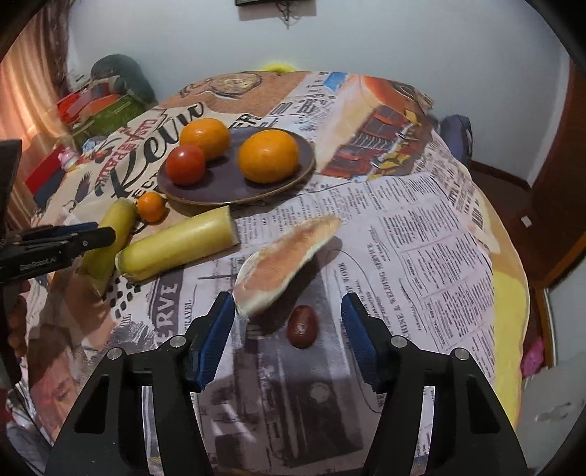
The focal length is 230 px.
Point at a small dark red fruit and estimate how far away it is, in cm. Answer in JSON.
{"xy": [302, 328], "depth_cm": 13.8}
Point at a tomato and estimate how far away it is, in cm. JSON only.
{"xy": [186, 161], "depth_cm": 21.1}
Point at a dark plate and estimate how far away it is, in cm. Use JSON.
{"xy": [222, 185], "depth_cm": 23.9}
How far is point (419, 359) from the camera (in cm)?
6.2
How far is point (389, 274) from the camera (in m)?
0.165
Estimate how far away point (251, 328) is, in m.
0.149
